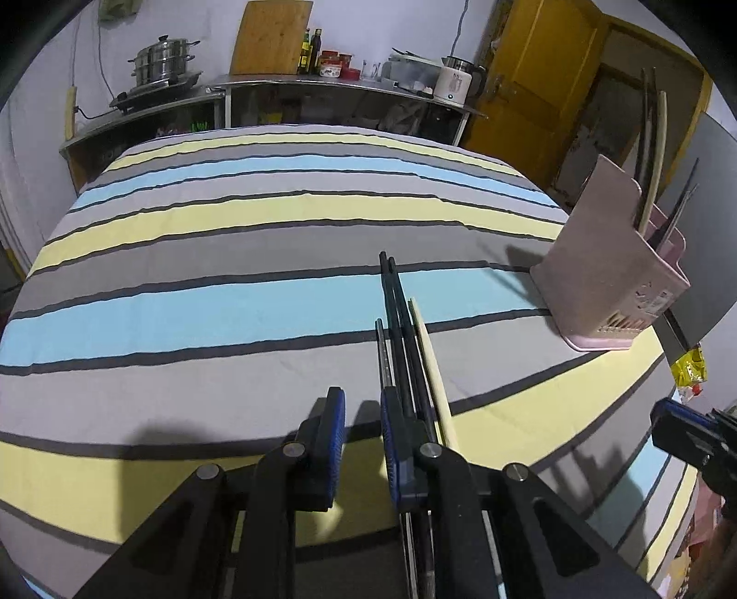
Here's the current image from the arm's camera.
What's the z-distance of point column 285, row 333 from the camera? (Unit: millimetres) 149 mm
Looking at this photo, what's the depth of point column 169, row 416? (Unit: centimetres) 10.8 cm
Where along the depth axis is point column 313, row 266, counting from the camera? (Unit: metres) 0.182 m
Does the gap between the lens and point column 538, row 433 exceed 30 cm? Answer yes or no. no
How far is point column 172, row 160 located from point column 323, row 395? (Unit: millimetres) 353 mm
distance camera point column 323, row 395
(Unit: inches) 5.3 in
